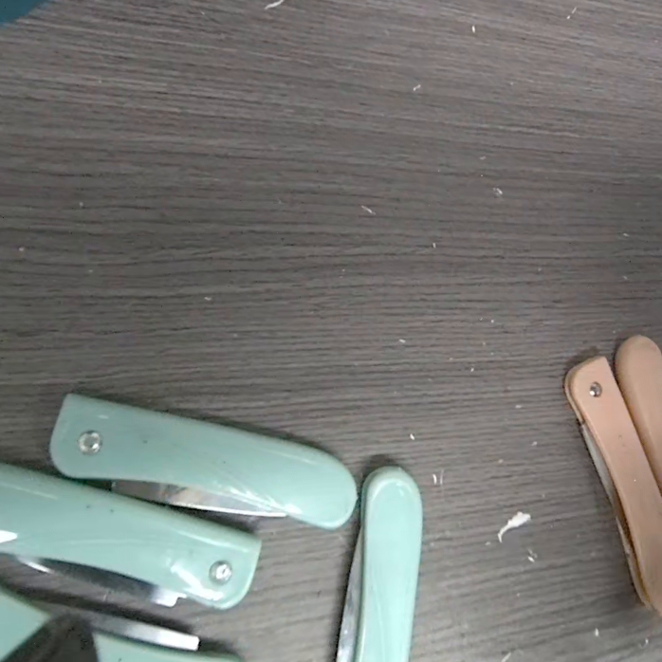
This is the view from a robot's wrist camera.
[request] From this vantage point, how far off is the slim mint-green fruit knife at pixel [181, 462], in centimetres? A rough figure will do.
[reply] About 20 centimetres.
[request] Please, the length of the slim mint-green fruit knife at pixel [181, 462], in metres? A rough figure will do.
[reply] About 0.10 metres.
